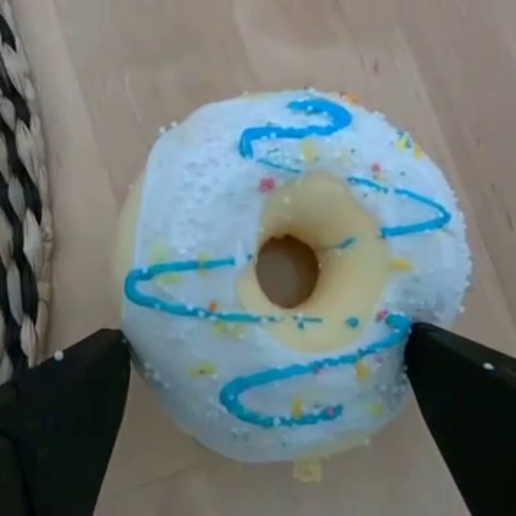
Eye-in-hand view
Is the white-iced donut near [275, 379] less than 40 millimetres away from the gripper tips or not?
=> Yes
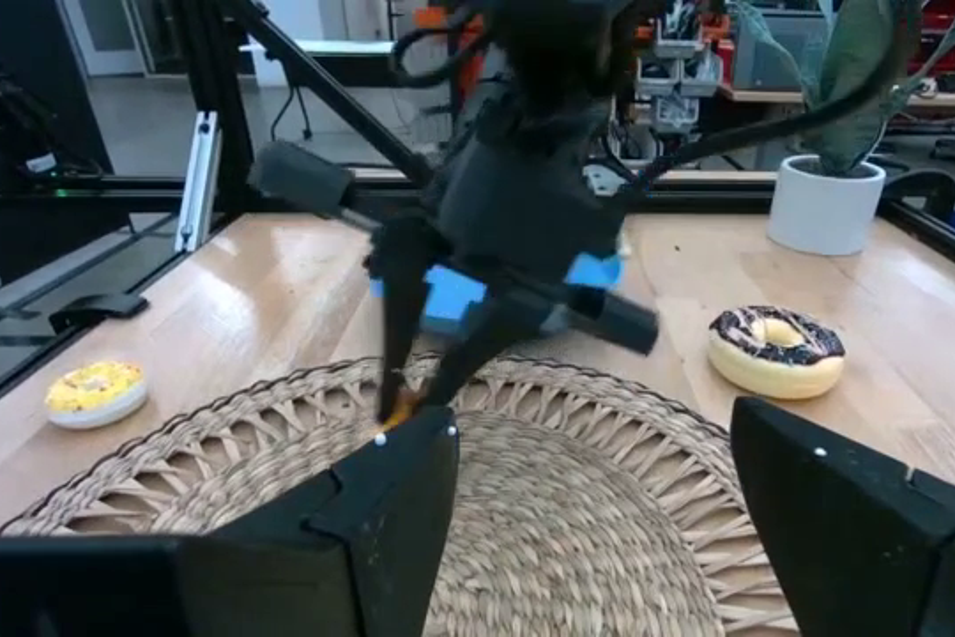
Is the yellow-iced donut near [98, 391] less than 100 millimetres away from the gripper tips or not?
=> No
